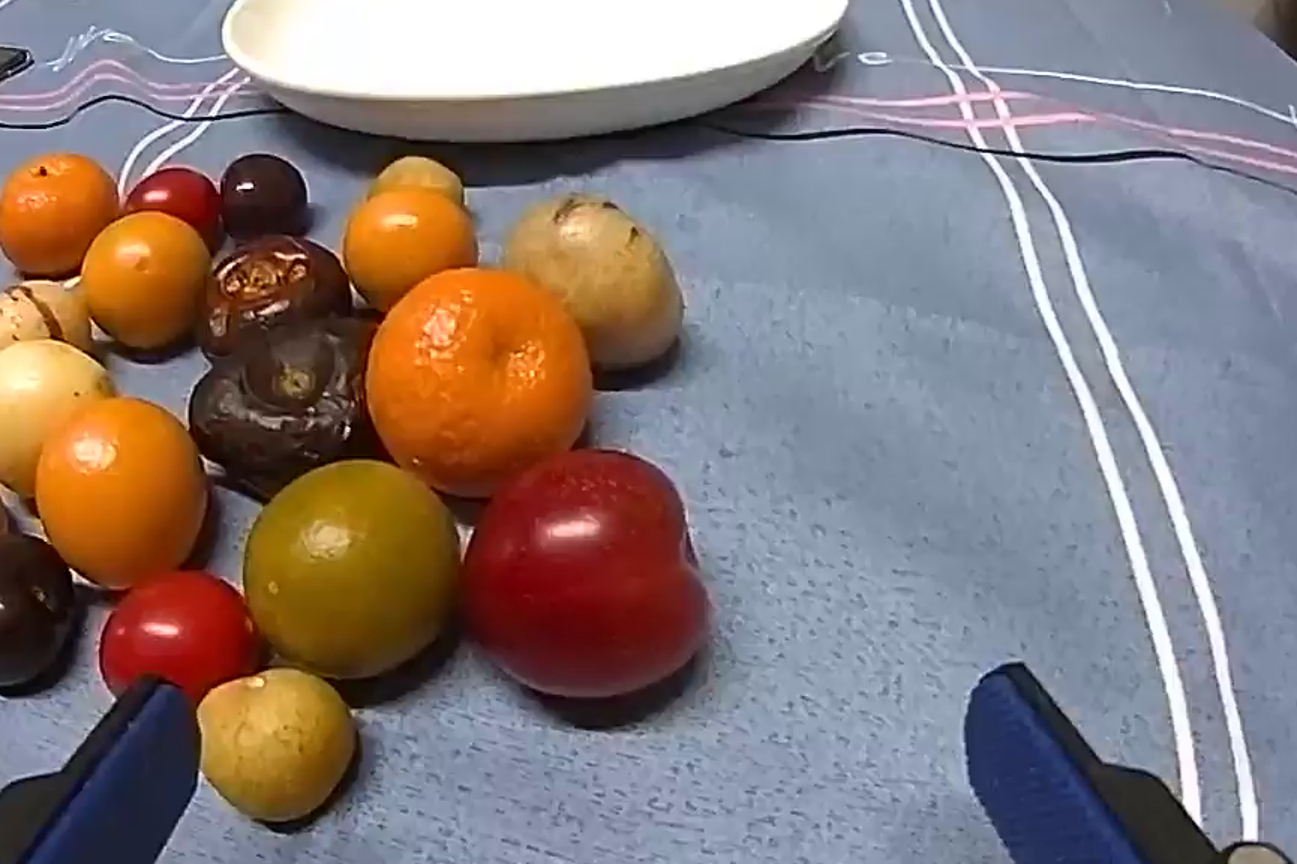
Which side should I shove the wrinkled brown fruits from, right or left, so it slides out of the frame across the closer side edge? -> Right
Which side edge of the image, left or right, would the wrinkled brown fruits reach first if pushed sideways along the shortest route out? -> Left
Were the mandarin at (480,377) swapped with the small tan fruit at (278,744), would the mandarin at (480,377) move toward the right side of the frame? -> No
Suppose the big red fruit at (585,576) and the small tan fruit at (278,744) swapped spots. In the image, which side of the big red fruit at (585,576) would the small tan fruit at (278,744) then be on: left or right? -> Right
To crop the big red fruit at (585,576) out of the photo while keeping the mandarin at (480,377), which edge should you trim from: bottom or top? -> Bottom
